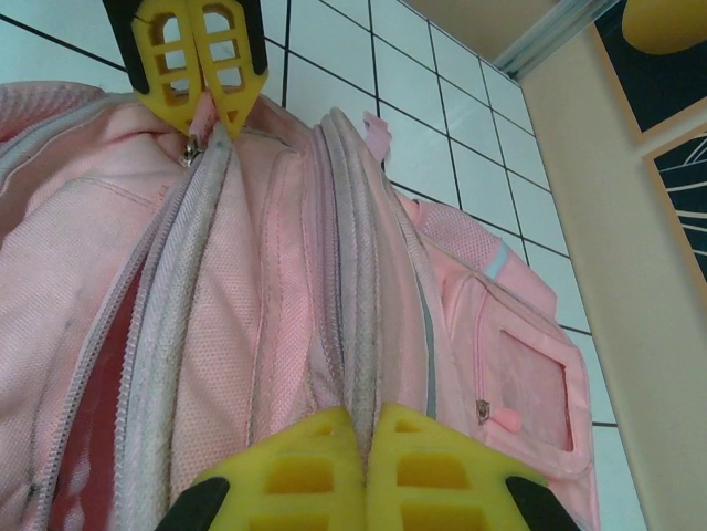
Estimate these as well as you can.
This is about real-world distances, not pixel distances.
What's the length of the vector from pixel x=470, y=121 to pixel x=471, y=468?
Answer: Looks like 20.7 in.
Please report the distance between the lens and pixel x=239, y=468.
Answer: I'd say 2.6 in.
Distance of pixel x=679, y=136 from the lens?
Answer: The camera is 20.1 in from pixel x=679, y=136.
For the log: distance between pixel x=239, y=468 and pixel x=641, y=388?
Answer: Around 21.4 in.
